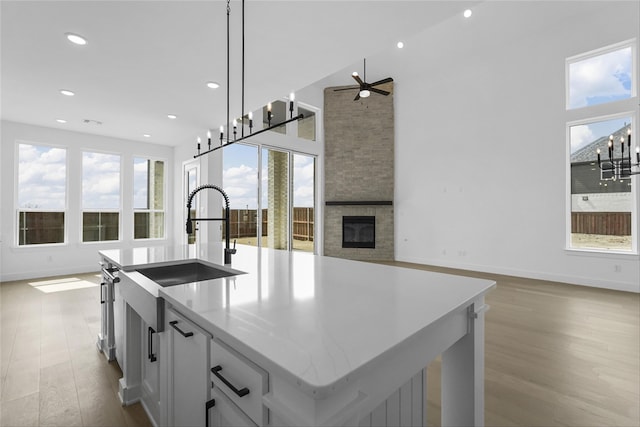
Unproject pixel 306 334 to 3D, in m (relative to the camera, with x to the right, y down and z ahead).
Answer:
(-0.04, 0.32, 0.80)

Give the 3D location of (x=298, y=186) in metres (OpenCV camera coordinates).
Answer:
(-0.53, -0.67, 7.49)

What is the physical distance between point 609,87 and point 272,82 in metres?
5.50

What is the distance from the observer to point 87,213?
6.02 m

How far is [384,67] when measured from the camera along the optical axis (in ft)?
22.2

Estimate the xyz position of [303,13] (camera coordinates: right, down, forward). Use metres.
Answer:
(-0.14, -1.66, 2.52)

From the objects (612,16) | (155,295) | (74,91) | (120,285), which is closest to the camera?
(155,295)

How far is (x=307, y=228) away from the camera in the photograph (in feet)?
25.3

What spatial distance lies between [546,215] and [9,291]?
28.9ft

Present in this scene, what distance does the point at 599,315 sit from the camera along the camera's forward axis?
3.54m

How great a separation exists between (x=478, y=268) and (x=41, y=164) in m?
8.63

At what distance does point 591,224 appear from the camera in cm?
511

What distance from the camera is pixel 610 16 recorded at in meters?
4.83

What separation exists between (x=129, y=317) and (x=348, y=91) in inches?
284

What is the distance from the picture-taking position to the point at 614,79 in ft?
16.3

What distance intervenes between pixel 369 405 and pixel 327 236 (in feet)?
23.3

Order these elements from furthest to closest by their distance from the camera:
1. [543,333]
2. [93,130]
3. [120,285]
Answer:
[93,130] → [543,333] → [120,285]

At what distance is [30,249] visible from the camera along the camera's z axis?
5.40 metres

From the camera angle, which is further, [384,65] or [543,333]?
[384,65]

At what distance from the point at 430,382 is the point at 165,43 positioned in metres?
3.72

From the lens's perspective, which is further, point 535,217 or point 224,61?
point 535,217

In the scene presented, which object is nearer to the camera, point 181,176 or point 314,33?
point 314,33

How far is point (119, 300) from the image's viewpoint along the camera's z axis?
6.93 ft
